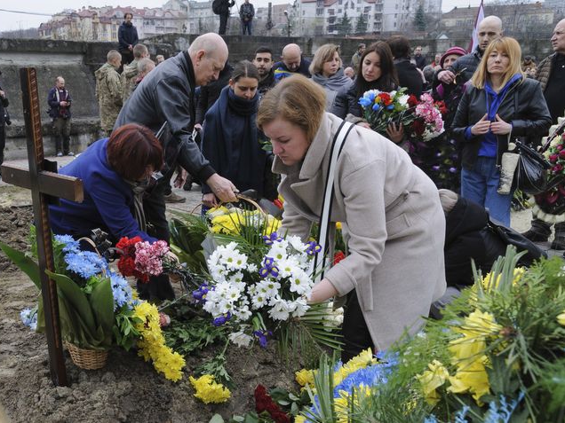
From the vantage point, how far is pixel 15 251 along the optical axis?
7.50 ft

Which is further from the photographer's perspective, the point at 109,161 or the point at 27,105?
the point at 109,161

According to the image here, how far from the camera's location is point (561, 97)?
17.5ft

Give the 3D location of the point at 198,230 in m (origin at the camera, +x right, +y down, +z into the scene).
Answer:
(-0.49, 0.11, 3.18)

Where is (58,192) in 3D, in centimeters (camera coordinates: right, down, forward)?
(-84, -7, 204)

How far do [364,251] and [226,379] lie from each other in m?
0.99

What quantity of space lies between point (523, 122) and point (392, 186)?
2.50m

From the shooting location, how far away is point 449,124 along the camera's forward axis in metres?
5.48

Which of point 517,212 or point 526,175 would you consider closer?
point 526,175

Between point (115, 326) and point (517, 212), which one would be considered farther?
point (517, 212)

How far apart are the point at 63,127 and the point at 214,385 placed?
8.00m

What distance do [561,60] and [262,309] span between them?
15.3 ft

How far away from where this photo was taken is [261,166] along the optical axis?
4.14 meters

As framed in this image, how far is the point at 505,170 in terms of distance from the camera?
13.5 ft

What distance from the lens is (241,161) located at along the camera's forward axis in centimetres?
410

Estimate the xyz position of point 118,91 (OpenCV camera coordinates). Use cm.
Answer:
(-256, -187, 846)

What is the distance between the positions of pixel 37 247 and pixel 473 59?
4.77 m

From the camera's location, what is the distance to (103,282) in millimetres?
2120

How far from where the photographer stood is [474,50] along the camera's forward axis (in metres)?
5.71

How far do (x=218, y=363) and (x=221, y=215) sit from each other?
929mm

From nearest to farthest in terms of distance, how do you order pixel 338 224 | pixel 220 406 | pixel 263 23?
pixel 220 406 → pixel 338 224 → pixel 263 23

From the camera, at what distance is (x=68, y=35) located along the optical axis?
1772 centimetres

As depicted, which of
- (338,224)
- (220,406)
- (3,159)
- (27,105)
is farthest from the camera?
(3,159)
